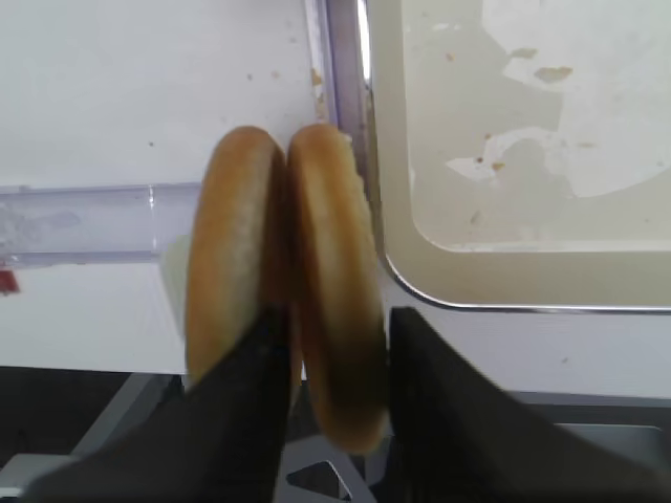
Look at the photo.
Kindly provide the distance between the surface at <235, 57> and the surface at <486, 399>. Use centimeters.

about 14.8 centimeters

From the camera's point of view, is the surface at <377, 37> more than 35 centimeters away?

no

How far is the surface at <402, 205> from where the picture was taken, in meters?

about 0.193 meters

